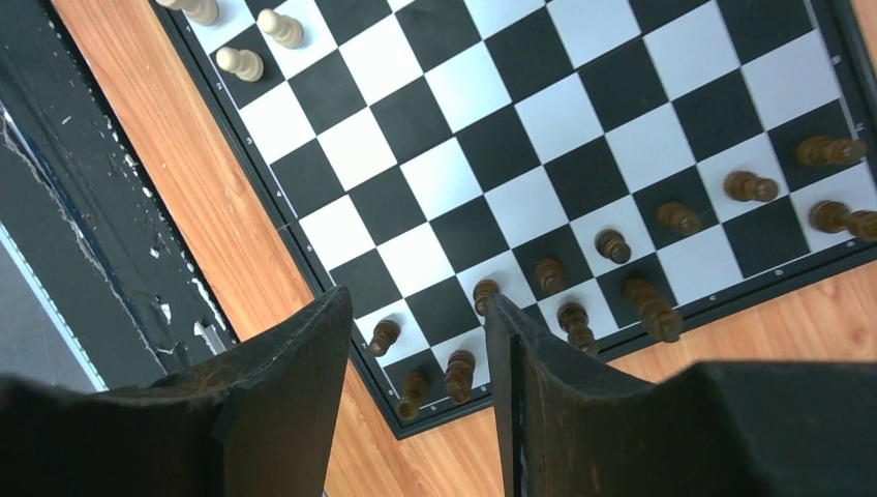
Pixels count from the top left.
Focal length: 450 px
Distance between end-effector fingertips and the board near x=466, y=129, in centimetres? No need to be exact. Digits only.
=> 13
